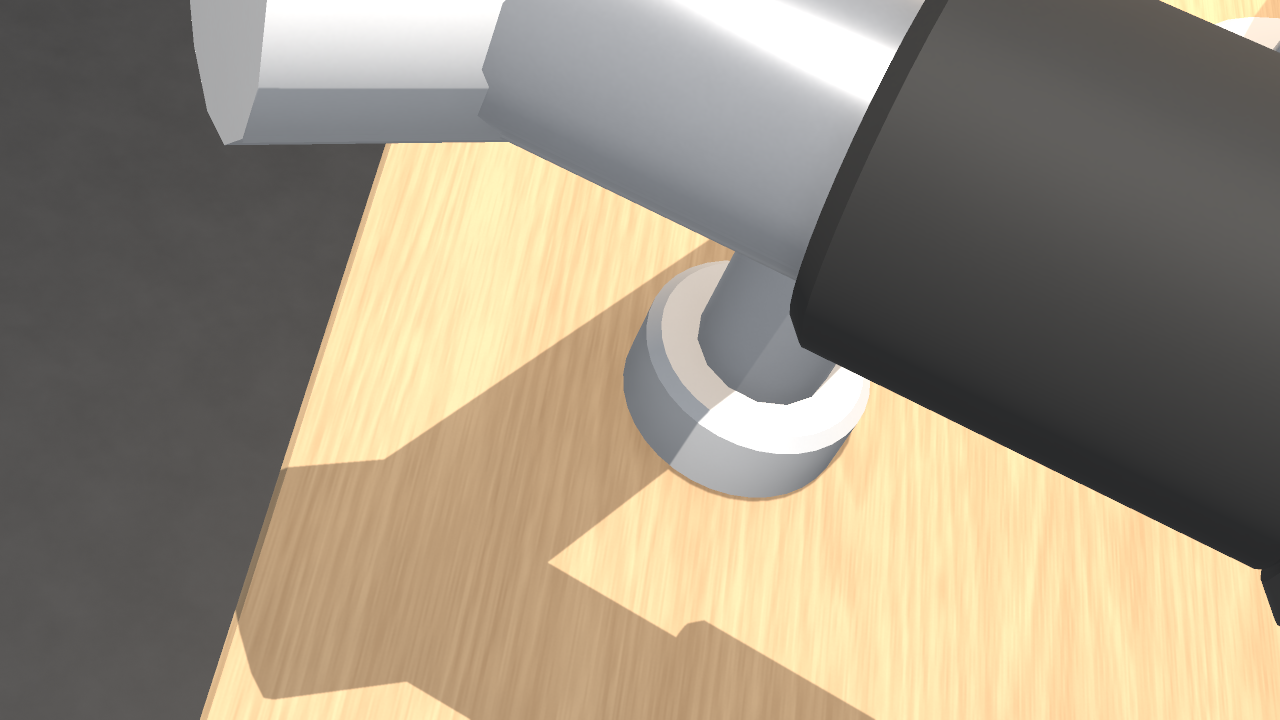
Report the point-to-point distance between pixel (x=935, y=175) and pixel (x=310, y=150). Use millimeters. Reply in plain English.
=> About 1642 millimeters, straight-line.
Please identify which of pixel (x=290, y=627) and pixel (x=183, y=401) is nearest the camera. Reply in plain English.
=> Pixel (x=290, y=627) is the nearer one.
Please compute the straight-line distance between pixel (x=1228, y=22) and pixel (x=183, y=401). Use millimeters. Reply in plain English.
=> The distance is about 1058 millimeters.
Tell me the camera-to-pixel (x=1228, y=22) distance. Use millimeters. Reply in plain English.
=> About 788 millimeters.
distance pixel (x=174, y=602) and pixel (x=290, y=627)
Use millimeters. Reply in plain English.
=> Estimated: 998 millimeters.
